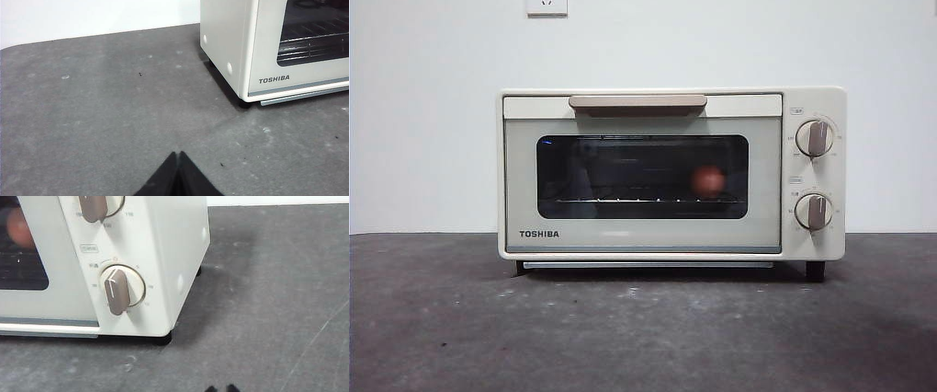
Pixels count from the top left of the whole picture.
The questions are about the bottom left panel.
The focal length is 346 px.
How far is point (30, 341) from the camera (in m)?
0.349
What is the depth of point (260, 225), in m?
0.583
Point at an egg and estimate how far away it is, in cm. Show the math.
Position in the image: (18, 228)
Opposite edges: (11, 211), (24, 246)
Span in pixels = sqrt((24 - 11)^2 + (246 - 211)^2) = 37 px
Physical span ≈ 2.7 cm
Depth = focal length * physical span / span in pixels = 346 * 2.7 / 37 = 25.2 cm
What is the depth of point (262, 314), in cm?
36.4
